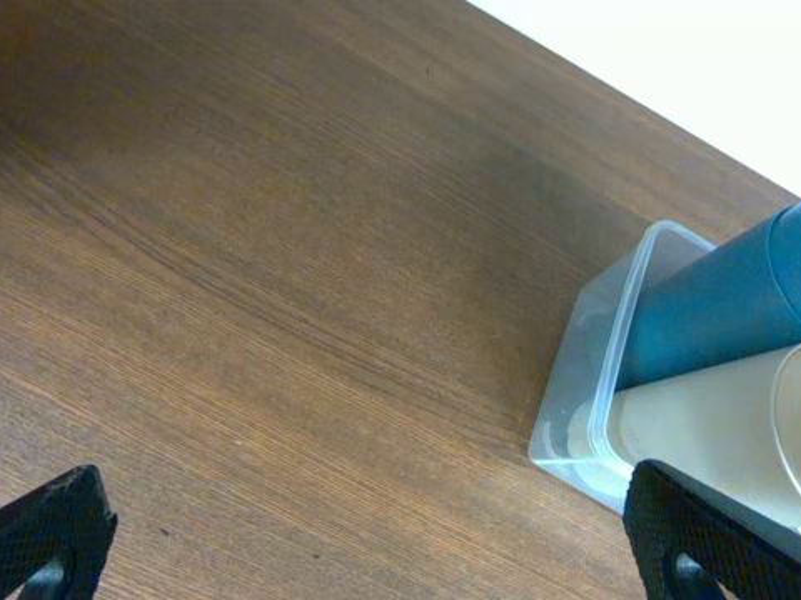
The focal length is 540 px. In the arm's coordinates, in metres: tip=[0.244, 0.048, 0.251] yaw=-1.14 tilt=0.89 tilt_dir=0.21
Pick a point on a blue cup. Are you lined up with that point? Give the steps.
Blue cup: pixel (800, 282)
Spot straight below the gripper: (255, 519)
Gap right in the picture ≈ 0.242 m
Gap up in the picture ≈ 0.109 m
Picture right, in the arm's axes = (cos(yaw), sin(yaw)) = (cos(-1.14), sin(-1.14)) = (0.418, -0.909)
Picture up, in the arm's axes = (-sin(yaw), cos(yaw)) = (0.909, 0.418)
Move = gap right × picture right + gap up × picture up = 0.242 × (0.418, -0.909) + 0.109 × (0.909, 0.418) = (0.200, -0.174) m
Goal = tip + move = (0.244, 0.048) + (0.200, -0.174) = (0.444, -0.126) m
Distance to move = √(0.200² + (-0.174)²) = 0.265 m
Lined up (within 0.02 m)? 0.265 ≥ 0.02, so no
